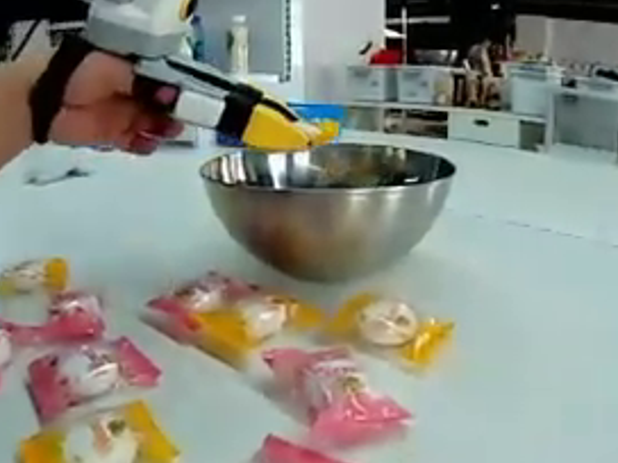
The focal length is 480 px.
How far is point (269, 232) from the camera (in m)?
0.32
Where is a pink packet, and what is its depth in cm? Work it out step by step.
Location: (326, 380)
Opposite edges: (307, 415), (357, 366)
Size in pixels = sqrt((357 - 307)**2 + (415 - 366)**2) = 70 px
Actual size ~ 3.5 cm
Distance = focal length * actual size / size in pixels = 480 * 3.5 / 70 = 24.0 cm
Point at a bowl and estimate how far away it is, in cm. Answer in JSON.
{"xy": [335, 209], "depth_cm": 29.4}
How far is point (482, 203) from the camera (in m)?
0.60
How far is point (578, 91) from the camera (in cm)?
199.1
